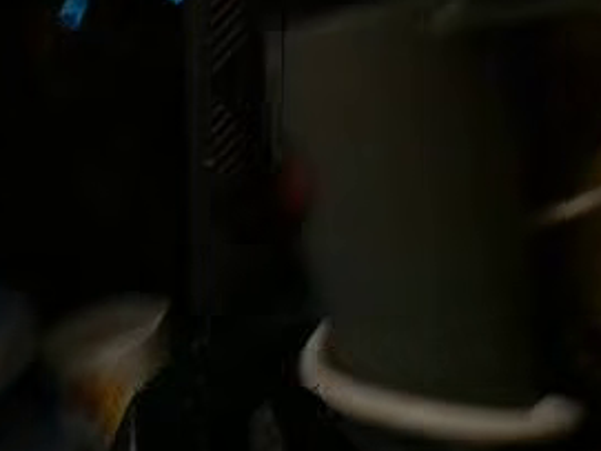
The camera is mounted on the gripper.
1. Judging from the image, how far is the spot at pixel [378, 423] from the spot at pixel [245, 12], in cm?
39.7 centimeters
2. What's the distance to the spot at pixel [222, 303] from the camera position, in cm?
9.0 centimeters
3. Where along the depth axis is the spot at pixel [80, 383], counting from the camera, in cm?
52.4 centimeters
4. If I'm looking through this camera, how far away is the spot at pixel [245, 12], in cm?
8.8 centimeters
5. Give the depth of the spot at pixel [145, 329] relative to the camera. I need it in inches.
21.3 inches
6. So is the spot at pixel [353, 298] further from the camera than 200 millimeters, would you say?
yes
